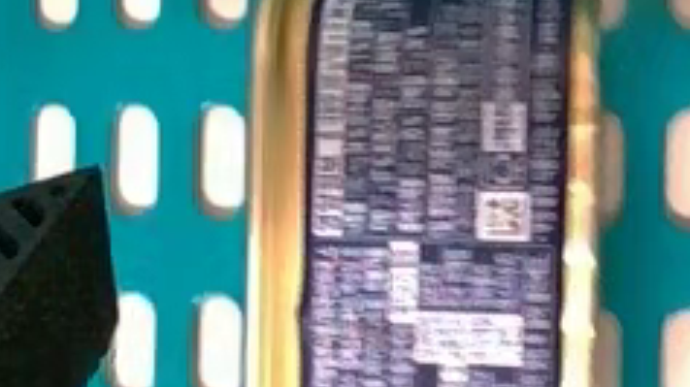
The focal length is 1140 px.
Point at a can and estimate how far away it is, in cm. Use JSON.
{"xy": [420, 295], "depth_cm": 16.4}
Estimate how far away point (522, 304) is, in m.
0.163
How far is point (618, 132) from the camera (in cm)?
21.5
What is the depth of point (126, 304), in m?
0.227
